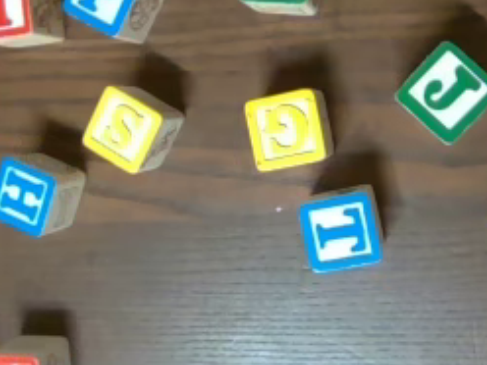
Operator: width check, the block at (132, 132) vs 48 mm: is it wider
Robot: no
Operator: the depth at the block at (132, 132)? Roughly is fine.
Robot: 0.28 m
